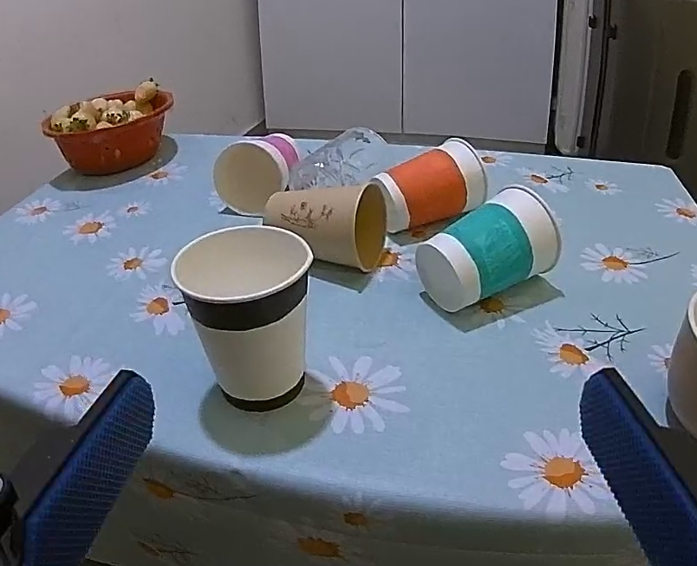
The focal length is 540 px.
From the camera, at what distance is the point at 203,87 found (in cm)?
147.8

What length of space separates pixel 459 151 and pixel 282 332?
271mm

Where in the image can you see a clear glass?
[335,162]

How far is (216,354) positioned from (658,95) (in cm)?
121.1

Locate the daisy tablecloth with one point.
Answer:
(455, 461)

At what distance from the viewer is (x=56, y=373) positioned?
334mm

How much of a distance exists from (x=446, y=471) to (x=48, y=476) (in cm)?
22.9

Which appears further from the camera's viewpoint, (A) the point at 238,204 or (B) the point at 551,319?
(A) the point at 238,204

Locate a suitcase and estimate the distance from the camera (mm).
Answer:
(663,84), 1033 mm

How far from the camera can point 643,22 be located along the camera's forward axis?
97.2cm

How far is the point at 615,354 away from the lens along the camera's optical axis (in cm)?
33.1

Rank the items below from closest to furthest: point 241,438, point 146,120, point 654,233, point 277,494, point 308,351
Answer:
point 277,494, point 241,438, point 308,351, point 654,233, point 146,120

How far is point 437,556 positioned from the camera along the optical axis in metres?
0.273

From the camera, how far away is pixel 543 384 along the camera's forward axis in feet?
1.036

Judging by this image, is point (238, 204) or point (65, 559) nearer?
point (65, 559)

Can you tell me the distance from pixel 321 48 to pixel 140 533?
5.434 feet

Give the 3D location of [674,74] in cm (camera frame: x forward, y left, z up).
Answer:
(101.2, -76.7, 47.2)

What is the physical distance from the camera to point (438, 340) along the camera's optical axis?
360 mm

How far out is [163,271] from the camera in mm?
441

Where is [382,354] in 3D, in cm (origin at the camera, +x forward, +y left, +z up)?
(34.9, -2.2, -4.7)
